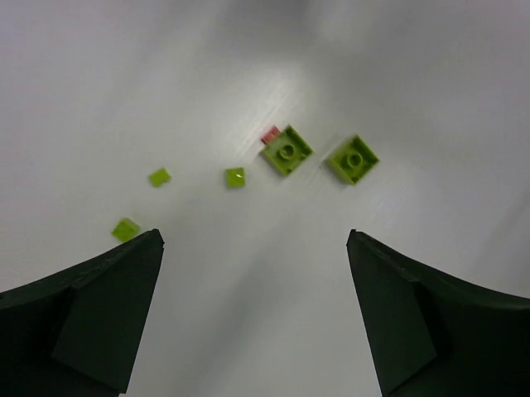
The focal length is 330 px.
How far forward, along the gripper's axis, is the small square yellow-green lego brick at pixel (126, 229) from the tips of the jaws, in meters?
0.076 meters
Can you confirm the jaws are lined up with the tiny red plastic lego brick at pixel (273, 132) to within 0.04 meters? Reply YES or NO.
NO
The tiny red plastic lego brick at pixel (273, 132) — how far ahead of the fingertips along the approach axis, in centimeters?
14.8 centimeters
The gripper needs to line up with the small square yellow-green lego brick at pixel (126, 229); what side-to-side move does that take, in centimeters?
left: 11.3 centimeters
